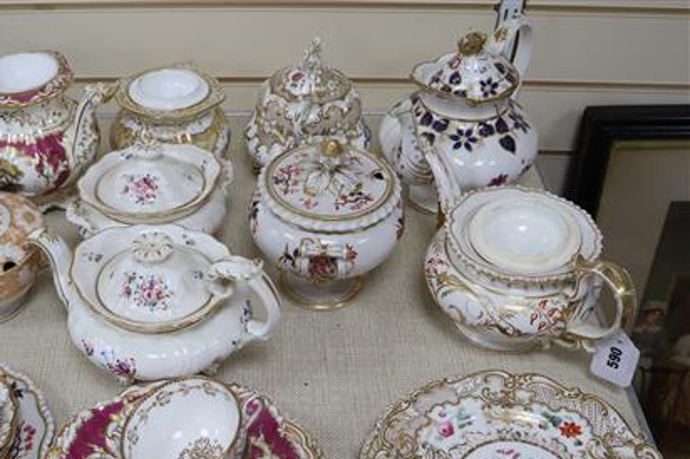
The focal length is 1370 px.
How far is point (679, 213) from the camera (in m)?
1.707
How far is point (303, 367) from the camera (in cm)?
126.2
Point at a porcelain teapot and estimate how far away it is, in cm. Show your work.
Position in the image: (158, 300)
Endpoints: (54, 282), (278, 319)
Size in pixels = √((278 − 54)² + (319 − 282)²) = 227 px
True size ≈ 19.6 cm
Depth = focal length × true size ÷ size in pixels = 1370 × 19.6 ÷ 227 = 118.3 cm
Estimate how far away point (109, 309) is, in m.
1.181
